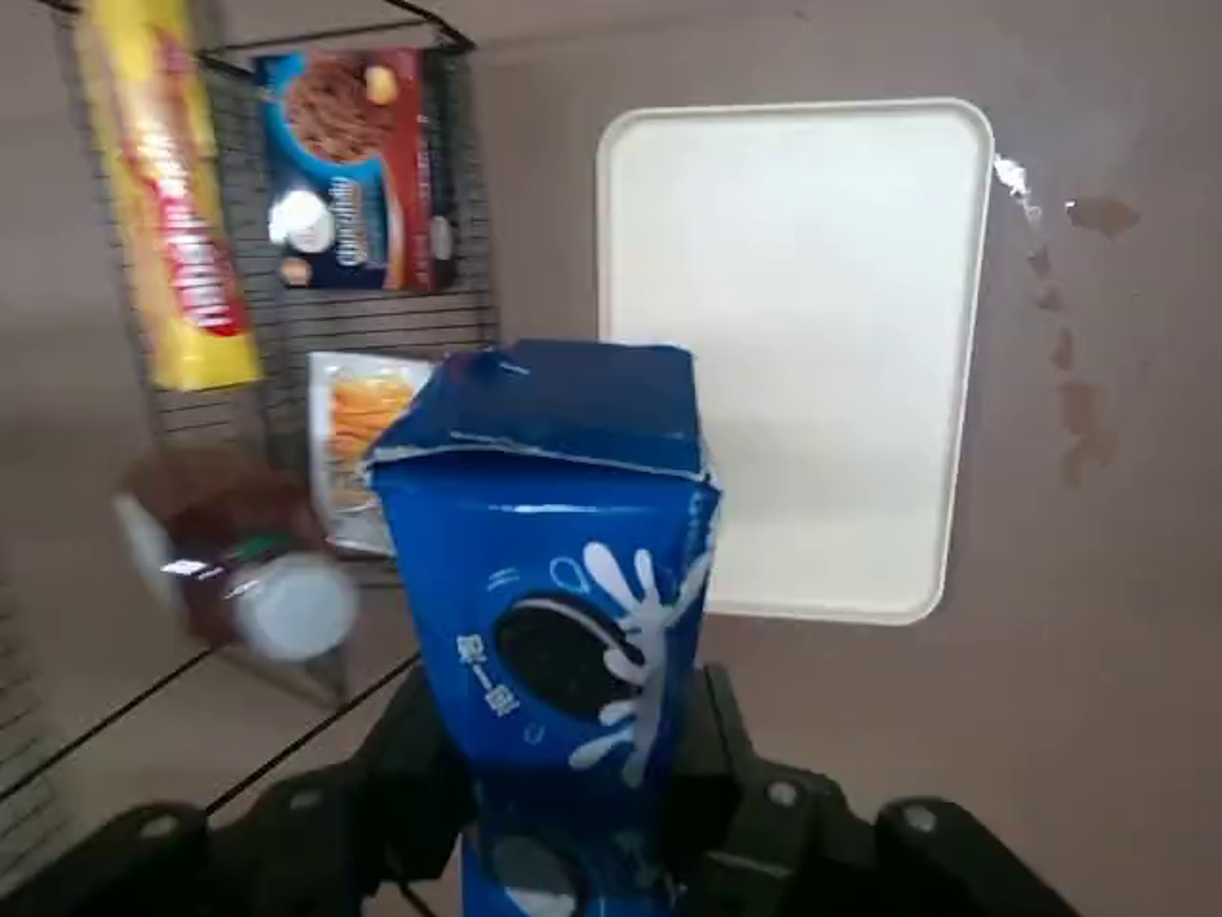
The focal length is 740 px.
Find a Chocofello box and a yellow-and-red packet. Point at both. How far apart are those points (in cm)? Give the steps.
Chocofello box: at (354, 119), depth ≈ 49.3 cm
Yellow-and-red packet: at (134, 42), depth ≈ 35.0 cm
Difference across the image ≈ 6.2 cm
Depth difference = 49.3 - 35.0 = 14.3 cm
Straight-line distance = sqrt(difference across the image^2 + depth difference^2) = sqrt(6.2^2 + 14.3^2) = 15.6 cm
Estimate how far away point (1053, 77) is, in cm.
46.9
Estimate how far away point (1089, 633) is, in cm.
55.8
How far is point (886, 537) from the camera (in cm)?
56.6
